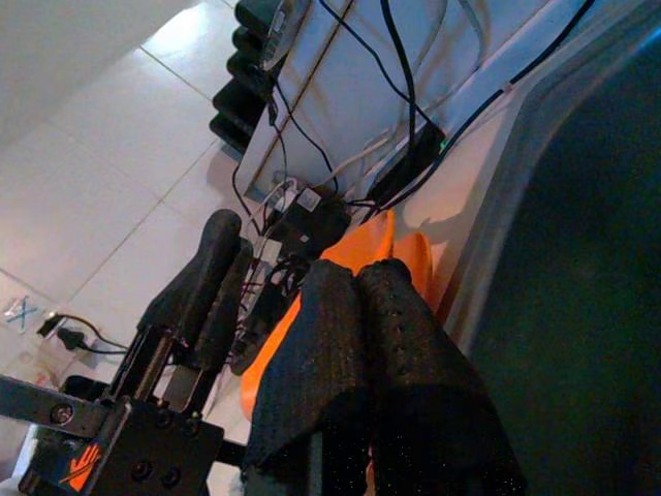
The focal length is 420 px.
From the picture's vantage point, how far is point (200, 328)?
0.153 meters

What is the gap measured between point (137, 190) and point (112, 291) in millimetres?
220

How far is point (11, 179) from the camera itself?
800 mm

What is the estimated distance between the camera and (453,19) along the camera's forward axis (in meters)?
0.420

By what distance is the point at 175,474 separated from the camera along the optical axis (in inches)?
5.16

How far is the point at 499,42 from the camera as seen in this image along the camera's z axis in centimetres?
42.6

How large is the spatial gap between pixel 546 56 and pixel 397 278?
41.6 centimetres

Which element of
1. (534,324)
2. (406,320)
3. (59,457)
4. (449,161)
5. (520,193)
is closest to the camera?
(406,320)

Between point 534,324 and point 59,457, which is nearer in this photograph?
point 59,457

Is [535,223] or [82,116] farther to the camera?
[82,116]

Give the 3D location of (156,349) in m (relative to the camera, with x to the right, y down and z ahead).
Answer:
(-0.060, 0.037, 0.141)

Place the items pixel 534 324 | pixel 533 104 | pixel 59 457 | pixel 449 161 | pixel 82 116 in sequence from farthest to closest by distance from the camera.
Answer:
pixel 82 116 > pixel 449 161 > pixel 533 104 > pixel 534 324 > pixel 59 457

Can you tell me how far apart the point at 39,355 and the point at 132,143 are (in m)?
0.460

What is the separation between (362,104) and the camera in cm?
56.5

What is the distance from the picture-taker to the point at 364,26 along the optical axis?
464 millimetres

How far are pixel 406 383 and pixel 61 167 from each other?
0.974 metres

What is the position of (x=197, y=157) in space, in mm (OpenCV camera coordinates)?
(-304, -193, 936)

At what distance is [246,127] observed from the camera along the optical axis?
80.9 centimetres

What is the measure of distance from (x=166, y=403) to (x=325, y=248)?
1.936 ft

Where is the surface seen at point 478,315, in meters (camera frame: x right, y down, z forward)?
(0.090, 0.045, 0.255)

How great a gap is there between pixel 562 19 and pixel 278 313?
49.2 centimetres

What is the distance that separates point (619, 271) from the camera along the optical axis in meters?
0.298

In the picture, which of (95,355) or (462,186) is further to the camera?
(95,355)
